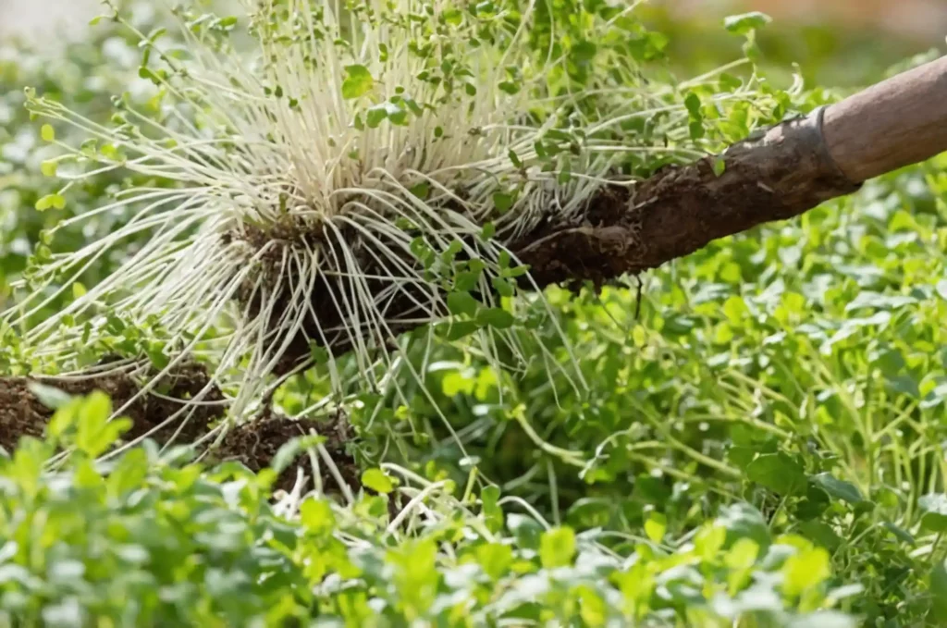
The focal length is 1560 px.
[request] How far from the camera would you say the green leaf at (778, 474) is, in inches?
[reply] Approximately 25.2 in
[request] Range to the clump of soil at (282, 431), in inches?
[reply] Approximately 26.6 in
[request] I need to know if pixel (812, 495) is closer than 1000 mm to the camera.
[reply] Yes
